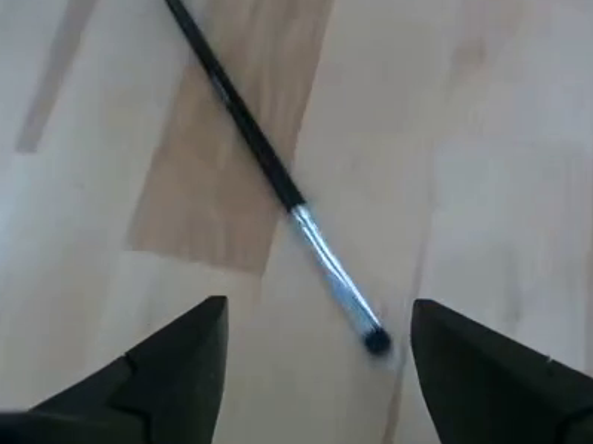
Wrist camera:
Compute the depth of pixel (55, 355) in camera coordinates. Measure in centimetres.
~14.0 centimetres
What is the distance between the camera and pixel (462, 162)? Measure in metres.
~0.148 metres
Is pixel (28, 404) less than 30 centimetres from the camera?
Yes
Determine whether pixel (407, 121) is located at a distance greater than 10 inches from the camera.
No
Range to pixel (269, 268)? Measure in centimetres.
~14.3 centimetres
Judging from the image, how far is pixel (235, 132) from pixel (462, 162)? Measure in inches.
~2.8 inches
